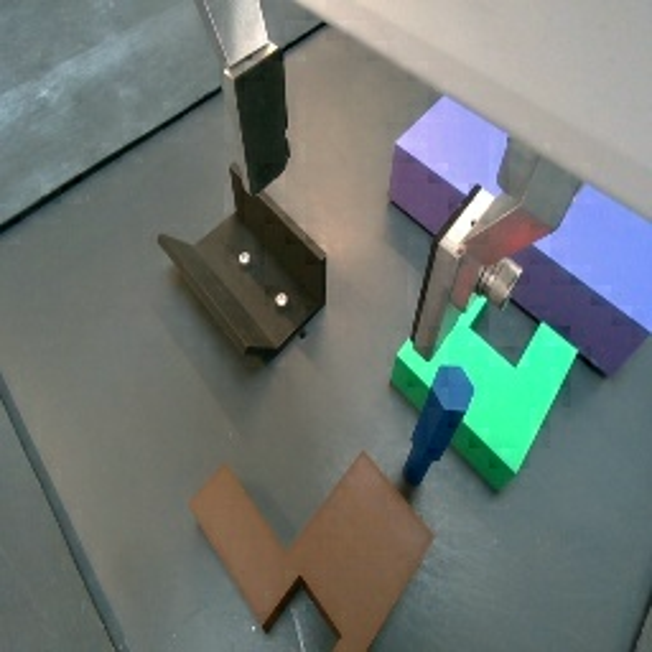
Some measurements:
Question: What is the direct line distance between the block near 490,388 and the surface at 559,350?
Answer: Estimated: 2.5 inches.

Question: What distance separates the surface at 444,510 from the surface at 477,607?
Answer: Roughly 1.9 inches in a straight line.

Question: Can you tell me which is farther away, the surface at 174,620 or the block near 490,388?
Answer: It would be the block near 490,388.

